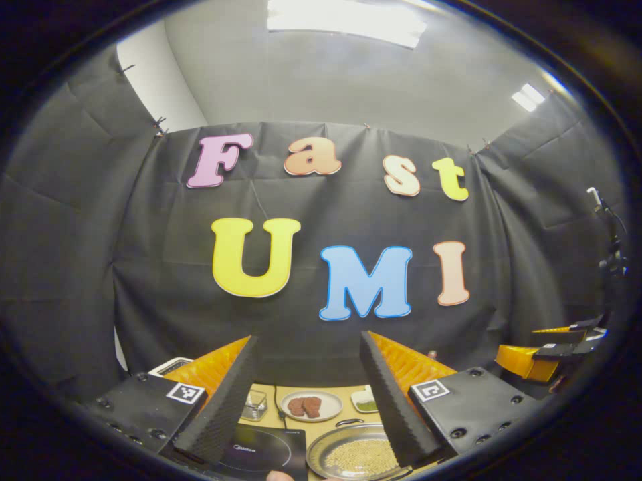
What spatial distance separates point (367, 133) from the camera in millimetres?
1155

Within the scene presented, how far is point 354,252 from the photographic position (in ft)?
2.796

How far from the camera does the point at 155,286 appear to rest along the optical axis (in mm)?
685

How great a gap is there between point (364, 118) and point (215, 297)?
2.893 m

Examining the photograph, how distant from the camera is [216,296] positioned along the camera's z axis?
0.732 m

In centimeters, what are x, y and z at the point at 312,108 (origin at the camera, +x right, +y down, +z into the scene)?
(-7.4, -199.8, 234.2)

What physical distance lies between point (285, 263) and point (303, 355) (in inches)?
16.72

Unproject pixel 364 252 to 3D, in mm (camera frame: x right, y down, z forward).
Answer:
(176, 54, 857)

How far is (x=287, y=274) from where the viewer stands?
0.794 meters

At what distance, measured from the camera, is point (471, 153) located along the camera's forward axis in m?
1.145

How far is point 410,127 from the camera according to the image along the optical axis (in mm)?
2423

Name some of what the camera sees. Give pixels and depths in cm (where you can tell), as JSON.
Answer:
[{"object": "worktop", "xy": [346, 397], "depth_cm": 61.4}, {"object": "induction cooktop", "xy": [262, 453]}]

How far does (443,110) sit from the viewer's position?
2.031m

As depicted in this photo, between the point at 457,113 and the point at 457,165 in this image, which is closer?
the point at 457,165

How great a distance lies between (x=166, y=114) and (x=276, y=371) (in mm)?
2663

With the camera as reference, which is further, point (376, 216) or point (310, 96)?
point (310, 96)

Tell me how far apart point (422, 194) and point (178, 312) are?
4.213 ft

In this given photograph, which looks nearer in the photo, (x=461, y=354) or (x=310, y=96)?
(x=461, y=354)
